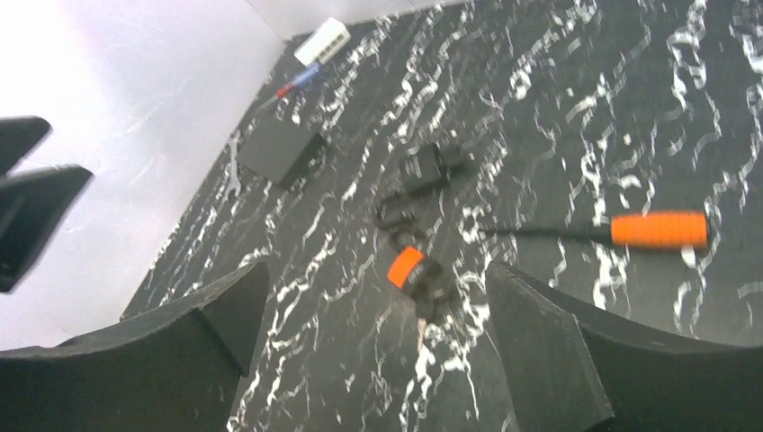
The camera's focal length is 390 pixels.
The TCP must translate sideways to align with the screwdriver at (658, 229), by 8.8 in right.
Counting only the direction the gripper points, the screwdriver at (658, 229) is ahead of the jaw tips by 4.0 in.
